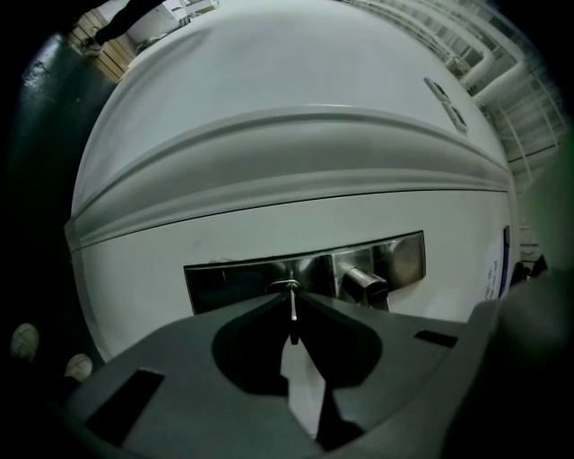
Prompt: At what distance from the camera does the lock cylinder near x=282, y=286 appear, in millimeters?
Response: 134 millimeters.

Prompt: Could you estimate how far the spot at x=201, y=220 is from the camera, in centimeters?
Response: 14.7 centimeters.

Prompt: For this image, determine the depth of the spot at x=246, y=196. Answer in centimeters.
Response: 14.7 centimeters.

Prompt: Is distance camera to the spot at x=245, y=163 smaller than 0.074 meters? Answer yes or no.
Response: No.

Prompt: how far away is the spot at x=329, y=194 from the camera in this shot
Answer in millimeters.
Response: 151 millimeters.

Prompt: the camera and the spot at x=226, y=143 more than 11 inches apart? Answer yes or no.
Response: No.

